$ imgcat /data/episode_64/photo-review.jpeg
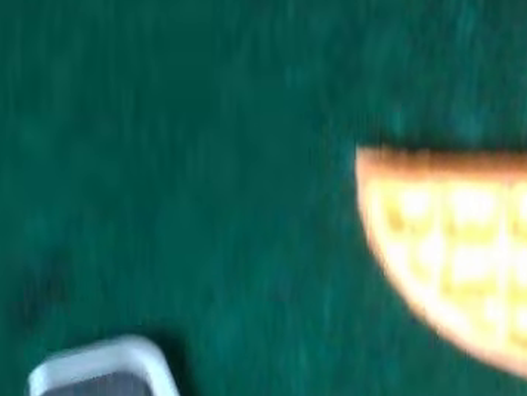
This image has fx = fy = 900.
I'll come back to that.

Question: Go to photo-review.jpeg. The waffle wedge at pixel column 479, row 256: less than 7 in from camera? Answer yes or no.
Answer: No.

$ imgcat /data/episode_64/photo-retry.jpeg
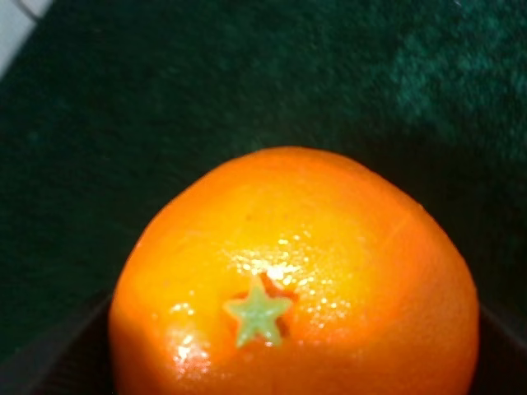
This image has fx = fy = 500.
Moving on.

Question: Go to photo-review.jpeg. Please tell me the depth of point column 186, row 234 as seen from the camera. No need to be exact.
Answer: The camera is 15 in from point column 186, row 234.

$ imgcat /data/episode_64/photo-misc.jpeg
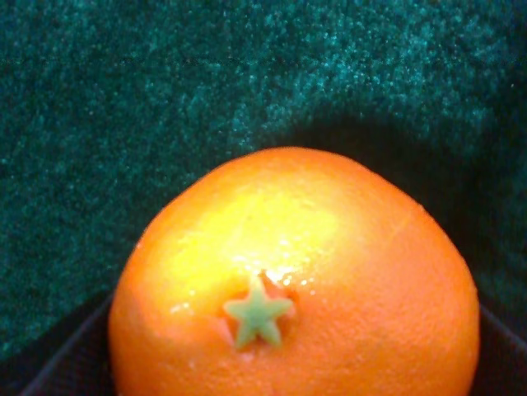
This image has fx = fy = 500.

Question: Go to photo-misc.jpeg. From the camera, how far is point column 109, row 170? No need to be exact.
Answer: That's 6 in.

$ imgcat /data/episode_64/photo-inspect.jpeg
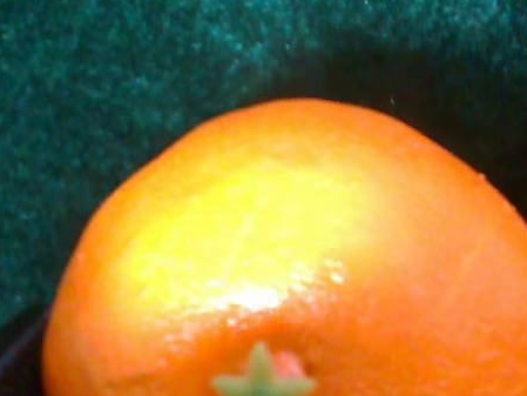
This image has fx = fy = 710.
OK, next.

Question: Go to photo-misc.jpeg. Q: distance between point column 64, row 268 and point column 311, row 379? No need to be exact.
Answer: Straight line: 4 in.

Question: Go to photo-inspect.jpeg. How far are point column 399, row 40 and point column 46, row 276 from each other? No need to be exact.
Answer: About 3 in, straight-line.

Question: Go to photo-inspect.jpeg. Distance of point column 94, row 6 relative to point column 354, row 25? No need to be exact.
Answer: 2 in or so.

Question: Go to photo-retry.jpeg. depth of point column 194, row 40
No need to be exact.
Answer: 11 in.

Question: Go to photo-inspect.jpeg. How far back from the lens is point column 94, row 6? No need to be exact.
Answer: The camera is 6 in from point column 94, row 6.

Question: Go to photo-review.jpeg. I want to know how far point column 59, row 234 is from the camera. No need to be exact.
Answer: I'd say 16 in.

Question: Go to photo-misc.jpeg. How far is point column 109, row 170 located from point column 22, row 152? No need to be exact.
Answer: My estimate is 1 in.

